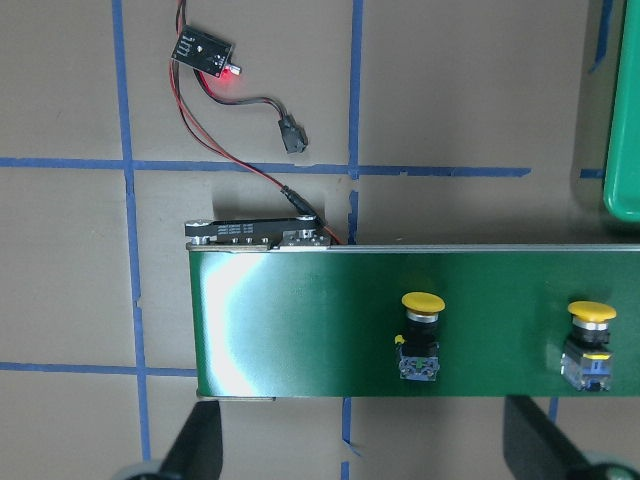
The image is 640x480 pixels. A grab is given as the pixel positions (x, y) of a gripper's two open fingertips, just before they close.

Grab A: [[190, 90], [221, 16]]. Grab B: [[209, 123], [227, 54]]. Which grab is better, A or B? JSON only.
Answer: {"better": "A", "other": "finger_hits_object"}

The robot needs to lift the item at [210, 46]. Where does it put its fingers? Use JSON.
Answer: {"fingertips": [[201, 84], [221, 28]]}

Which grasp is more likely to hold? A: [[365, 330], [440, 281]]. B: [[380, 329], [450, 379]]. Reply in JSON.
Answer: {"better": "B", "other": "slips"}

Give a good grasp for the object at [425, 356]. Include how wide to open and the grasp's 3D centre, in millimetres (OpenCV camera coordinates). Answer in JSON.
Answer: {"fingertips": [[388, 331], [446, 338]], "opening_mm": 55, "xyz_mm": [89, 88, 437]}

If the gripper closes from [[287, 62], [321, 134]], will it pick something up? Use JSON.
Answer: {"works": false, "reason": "misses"}

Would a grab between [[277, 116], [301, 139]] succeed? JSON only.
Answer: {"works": false, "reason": "finger_hits_object"}

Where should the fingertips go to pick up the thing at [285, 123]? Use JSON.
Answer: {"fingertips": [[272, 141], [310, 128]]}

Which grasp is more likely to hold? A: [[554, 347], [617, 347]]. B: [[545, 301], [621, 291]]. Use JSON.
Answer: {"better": "A", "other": "slips"}

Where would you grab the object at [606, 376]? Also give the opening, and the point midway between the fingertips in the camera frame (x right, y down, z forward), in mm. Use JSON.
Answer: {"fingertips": [[557, 344], [614, 345]], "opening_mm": 54, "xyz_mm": [248, 97, 437]}

